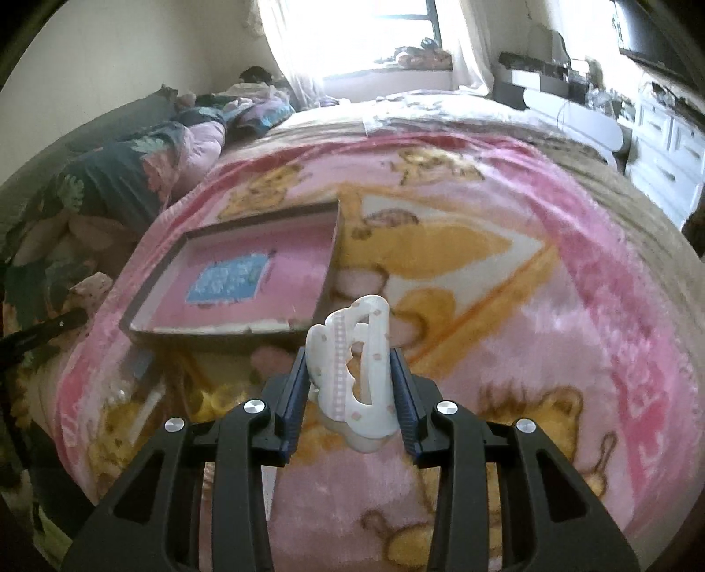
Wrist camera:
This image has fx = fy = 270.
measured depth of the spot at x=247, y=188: 59.2 centimeters.
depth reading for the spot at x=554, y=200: 35.1 centimeters.
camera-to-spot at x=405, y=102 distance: 114.4 centimeters.
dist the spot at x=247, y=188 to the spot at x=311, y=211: 31.0 centimeters.
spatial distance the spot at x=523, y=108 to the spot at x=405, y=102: 136.2 centimeters.
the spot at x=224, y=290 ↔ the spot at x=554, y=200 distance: 54.4 centimeters.
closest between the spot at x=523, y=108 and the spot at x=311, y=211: The spot at x=311, y=211.
